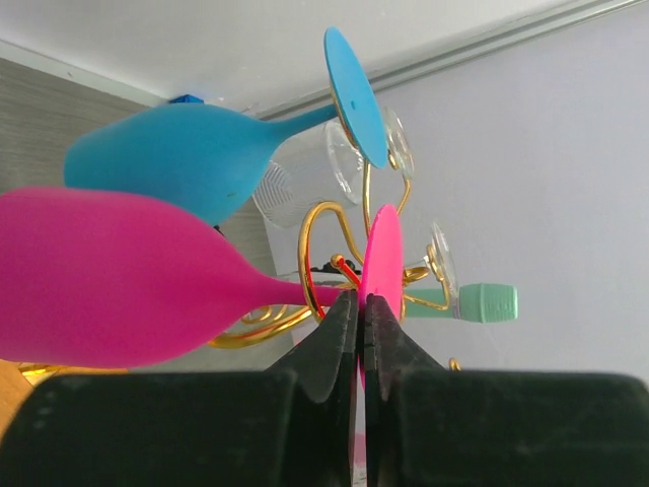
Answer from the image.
> What's the depth of point 74,355 in this frame? (Unit: centimetres)
14.7
> Give the depth of point 531,185 relative to the camera. (Unit: centimetres)
70.4
> Is the camera more than 100 cm away from point 532,151?
no
> Which is at a greater distance from the camera, point 109,297 or point 411,62?
point 411,62
